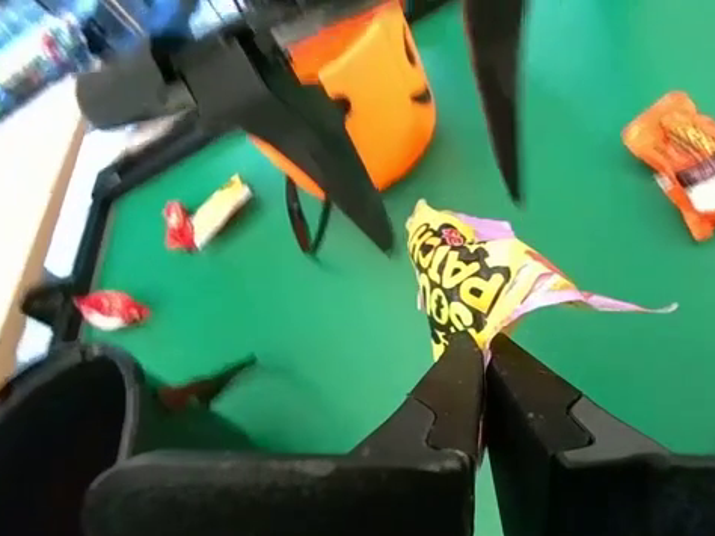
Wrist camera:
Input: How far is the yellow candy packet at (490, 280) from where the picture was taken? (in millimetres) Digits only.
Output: 113
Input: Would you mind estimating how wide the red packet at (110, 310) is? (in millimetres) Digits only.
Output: 41
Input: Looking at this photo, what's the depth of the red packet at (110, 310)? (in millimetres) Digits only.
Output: 505
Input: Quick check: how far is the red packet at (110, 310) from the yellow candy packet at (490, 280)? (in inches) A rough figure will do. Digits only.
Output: 20
